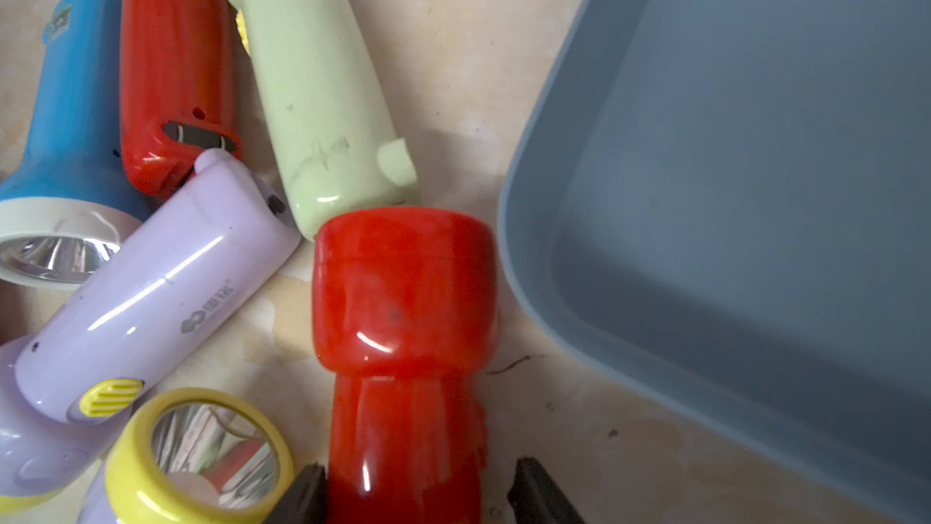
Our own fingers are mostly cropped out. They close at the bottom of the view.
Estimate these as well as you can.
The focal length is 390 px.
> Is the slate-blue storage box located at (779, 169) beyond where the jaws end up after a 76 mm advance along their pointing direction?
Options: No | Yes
No
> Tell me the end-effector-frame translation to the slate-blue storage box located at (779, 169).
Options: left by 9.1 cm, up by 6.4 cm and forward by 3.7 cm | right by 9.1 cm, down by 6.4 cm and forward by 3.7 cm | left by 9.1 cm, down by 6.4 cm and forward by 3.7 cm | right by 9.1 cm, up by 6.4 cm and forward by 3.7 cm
right by 9.1 cm, up by 6.4 cm and forward by 3.7 cm
